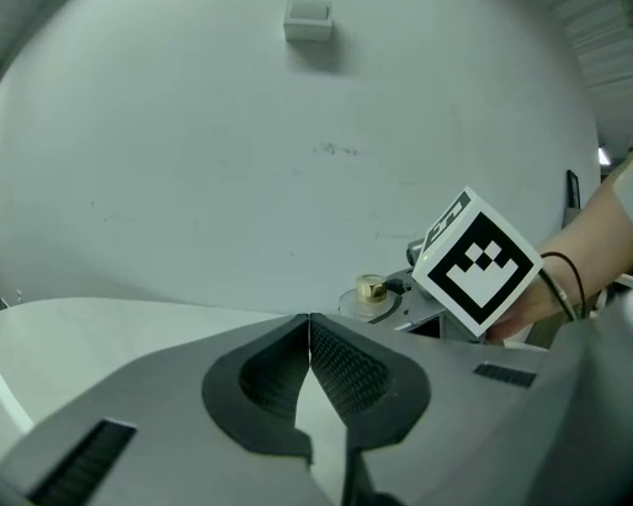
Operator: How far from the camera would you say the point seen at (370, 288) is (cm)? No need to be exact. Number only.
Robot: 20
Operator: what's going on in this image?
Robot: a gripper with dark textured fingers points at a plain pale wall, while someone's arm on the right is next to a white cube with a black and white marker on it.
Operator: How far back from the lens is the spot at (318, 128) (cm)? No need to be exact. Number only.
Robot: 27
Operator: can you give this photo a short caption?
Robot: gripper facing a blank wall
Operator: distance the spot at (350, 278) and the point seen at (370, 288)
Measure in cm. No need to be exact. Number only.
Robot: 17
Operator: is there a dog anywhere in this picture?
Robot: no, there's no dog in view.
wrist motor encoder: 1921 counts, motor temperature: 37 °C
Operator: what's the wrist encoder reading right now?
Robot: the wrist motor encoder reads 1921 counts.
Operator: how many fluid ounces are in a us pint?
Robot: there are 16 us fluid ounces in a us pint.
